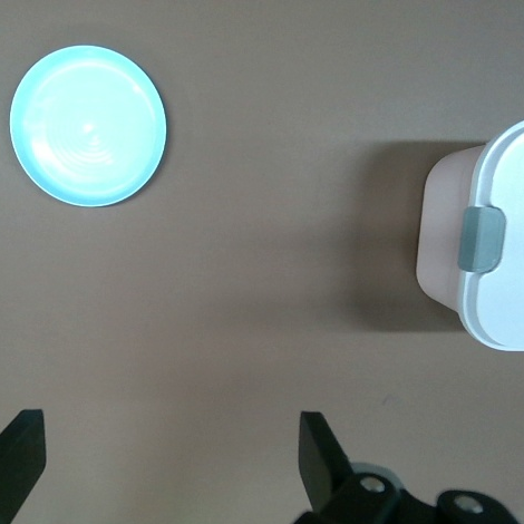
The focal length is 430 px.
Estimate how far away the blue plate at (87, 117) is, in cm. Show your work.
Actual size ≈ 18.4 cm
Edge pixels: (88, 46), (88, 205)
Apparent size = 205 − 46 = 159 px
Depth = focal length × actual size ÷ apparent size = 430 × 18.4 ÷ 159 = 49.8 cm
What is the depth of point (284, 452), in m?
0.630
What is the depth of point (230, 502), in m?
0.641
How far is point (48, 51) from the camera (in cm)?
51.1
